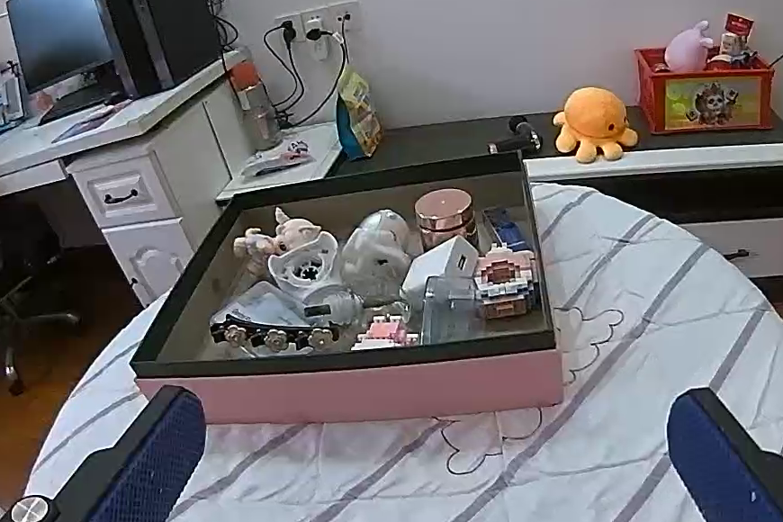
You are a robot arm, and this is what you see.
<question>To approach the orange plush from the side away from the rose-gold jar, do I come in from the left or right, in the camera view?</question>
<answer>right</answer>
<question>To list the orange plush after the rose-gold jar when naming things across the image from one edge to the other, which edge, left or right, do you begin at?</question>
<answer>left</answer>
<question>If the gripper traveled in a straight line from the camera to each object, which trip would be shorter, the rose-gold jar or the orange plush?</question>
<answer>the rose-gold jar</answer>
